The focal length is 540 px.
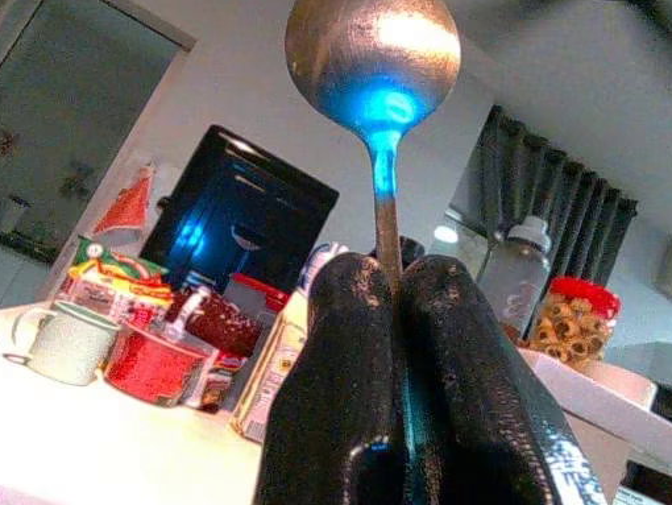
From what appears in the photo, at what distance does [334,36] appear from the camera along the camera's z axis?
0.12 meters

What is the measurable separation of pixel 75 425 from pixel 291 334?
1.108 feet

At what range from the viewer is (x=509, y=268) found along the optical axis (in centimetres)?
84.8

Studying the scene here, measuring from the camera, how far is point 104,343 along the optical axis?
66.7 centimetres

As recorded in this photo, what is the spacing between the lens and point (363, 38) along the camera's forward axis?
0.406 feet

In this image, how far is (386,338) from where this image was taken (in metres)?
0.07

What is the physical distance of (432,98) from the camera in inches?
5.22

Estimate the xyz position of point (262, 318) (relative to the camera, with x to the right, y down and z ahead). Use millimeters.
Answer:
(-125, 113, 918)

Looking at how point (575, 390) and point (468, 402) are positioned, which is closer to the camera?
point (468, 402)

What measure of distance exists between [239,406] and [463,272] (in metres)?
0.80

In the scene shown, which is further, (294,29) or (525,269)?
(525,269)

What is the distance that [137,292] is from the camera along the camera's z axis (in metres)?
0.83

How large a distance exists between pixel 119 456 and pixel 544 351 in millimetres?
546

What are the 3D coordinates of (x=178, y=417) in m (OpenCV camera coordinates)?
(-0.216, 0.226, 0.737)

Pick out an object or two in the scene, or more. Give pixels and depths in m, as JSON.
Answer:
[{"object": "spoon", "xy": [376, 81], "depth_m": 0.124}]

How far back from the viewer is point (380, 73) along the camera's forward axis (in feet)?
0.41

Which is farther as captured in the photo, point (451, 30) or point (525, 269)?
point (525, 269)

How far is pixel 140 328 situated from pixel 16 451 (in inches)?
13.89
